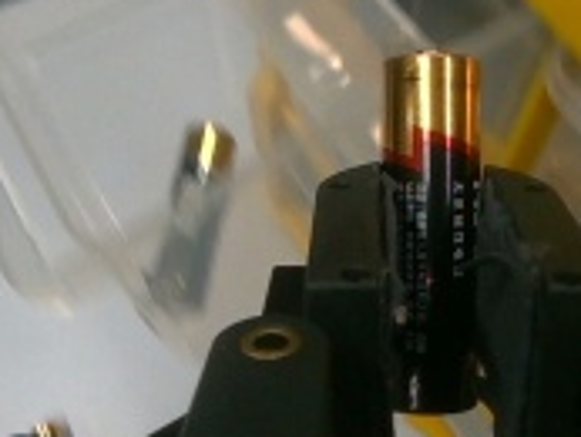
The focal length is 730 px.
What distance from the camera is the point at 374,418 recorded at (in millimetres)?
81

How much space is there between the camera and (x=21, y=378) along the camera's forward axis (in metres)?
0.406

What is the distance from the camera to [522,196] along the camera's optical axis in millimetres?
92

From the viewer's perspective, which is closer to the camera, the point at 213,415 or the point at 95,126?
the point at 213,415

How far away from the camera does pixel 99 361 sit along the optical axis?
40.8 centimetres

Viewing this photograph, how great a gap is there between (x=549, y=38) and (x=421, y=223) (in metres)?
0.056

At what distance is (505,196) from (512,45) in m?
0.050

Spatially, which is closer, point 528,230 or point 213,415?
point 213,415

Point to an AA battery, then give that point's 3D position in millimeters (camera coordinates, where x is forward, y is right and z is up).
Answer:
(431,233), at (100, 20, -2)

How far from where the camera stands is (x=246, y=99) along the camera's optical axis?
1.577 feet

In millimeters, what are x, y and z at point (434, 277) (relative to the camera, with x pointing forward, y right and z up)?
(100, 20, -8)

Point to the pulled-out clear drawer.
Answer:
(52, 75)

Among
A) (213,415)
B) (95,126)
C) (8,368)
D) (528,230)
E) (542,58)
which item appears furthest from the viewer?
(95,126)

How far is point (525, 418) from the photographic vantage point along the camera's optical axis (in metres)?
0.078

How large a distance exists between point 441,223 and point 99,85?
42.7cm

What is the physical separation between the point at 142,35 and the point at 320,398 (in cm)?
47.7

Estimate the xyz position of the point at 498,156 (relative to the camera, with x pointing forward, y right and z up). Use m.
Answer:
(0.174, 0.051, 0.015)

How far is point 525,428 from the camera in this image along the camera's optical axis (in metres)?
0.078

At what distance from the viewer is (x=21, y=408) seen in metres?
0.399
